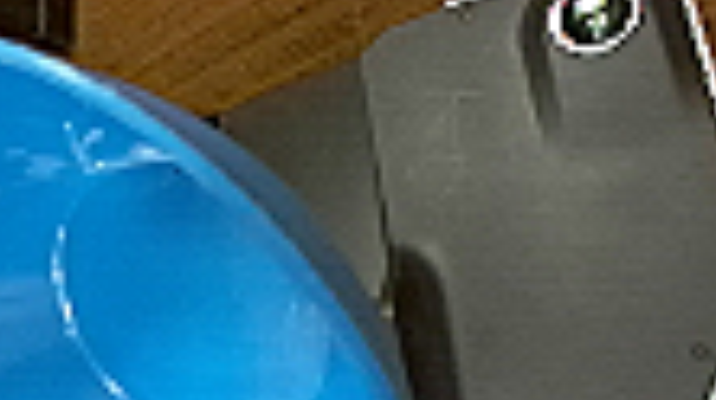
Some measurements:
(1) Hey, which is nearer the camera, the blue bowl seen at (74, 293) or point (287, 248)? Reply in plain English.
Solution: Comparing the blue bowl seen at (74, 293) and point (287, 248), the smaller distance from the camera belongs to point (287, 248).
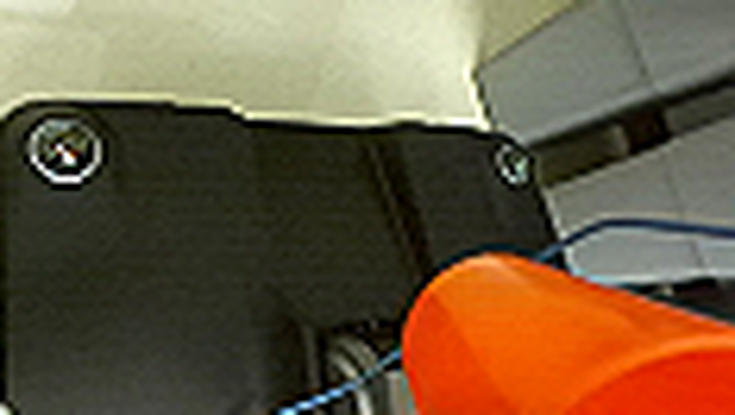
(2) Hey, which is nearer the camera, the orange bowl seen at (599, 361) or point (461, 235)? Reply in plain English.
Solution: Comparing the orange bowl seen at (599, 361) and point (461, 235), the smaller distance from the camera belongs to the orange bowl seen at (599, 361).
